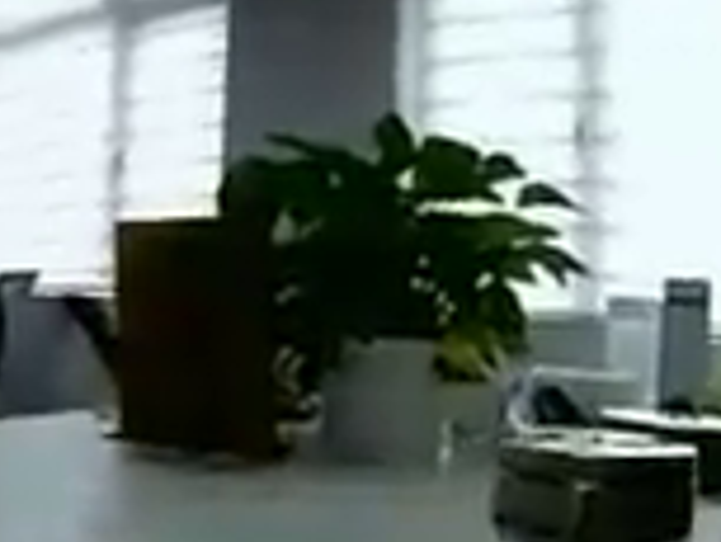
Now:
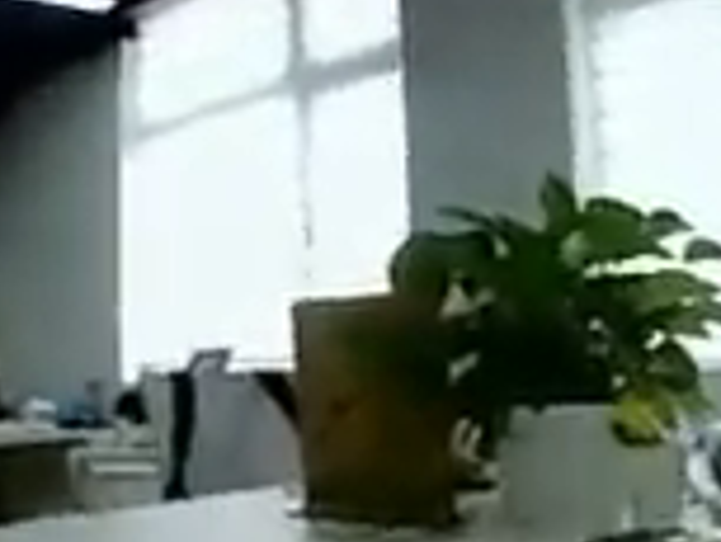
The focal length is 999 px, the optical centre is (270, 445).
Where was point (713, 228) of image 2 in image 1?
[548, 176]
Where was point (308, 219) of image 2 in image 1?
[120, 148]
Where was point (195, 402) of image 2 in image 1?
[4, 323]
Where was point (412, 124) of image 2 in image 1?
[234, 59]
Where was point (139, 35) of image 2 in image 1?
out of view
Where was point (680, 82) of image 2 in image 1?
[518, 38]
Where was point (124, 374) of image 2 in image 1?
out of view
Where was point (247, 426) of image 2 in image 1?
[54, 350]
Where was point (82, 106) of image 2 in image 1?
out of view
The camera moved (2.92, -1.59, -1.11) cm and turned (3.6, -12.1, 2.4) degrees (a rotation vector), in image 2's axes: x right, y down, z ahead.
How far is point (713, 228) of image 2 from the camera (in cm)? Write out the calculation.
Same point in image 1: (548, 176)
Lens distortion: too large to triangulate
Estimated depth ≈ 234.2 cm
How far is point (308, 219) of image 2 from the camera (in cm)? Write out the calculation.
Same point in image 1: (120, 148)
Lens distortion: too large to triangulate
Estimated depth ≈ 342.2 cm
